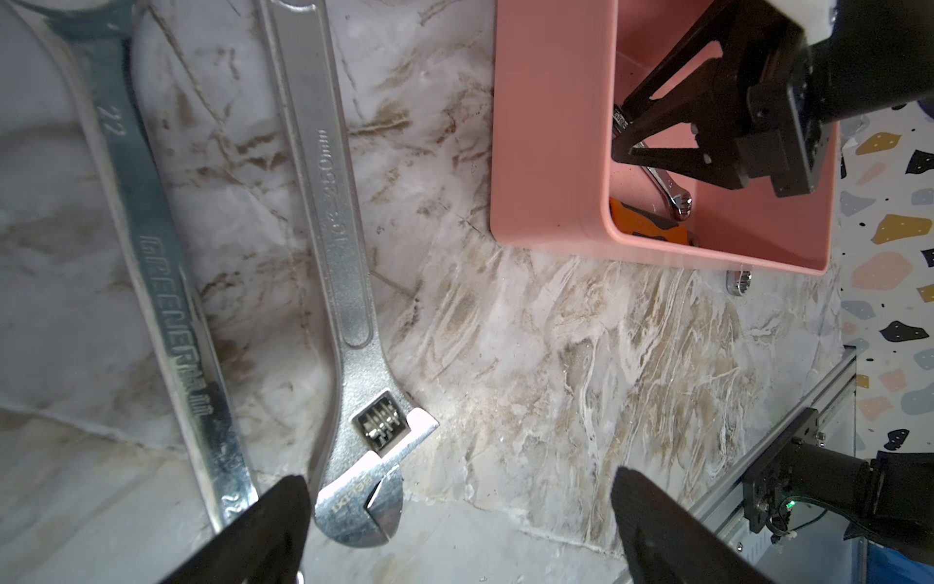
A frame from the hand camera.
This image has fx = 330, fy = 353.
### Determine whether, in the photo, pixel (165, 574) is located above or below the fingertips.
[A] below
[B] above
A

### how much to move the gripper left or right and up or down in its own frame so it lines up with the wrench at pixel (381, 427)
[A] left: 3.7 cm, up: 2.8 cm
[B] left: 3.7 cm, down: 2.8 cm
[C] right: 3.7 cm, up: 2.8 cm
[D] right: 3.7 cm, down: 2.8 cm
B

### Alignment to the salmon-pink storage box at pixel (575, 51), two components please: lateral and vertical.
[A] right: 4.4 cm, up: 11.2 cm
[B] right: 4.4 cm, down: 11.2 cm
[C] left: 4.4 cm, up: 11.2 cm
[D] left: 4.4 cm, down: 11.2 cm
A

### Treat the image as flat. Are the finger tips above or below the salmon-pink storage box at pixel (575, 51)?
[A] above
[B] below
B

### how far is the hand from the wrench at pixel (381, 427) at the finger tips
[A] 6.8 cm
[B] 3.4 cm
A

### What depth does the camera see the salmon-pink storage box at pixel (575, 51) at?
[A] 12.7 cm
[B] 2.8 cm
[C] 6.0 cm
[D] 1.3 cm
A

